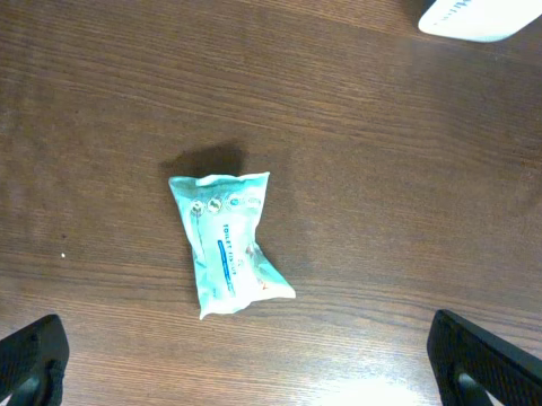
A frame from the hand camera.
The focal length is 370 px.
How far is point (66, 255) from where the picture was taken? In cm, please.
roughly 30.2 centimetres
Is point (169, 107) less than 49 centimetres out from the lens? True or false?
true
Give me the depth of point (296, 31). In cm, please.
roughly 32.9 centimetres
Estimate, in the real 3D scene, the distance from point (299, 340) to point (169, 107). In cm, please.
roughly 24.0 centimetres
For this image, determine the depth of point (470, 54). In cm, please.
roughly 35.8 centimetres
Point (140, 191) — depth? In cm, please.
roughly 31.1 centimetres
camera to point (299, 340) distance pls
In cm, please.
roughly 34.0 centimetres
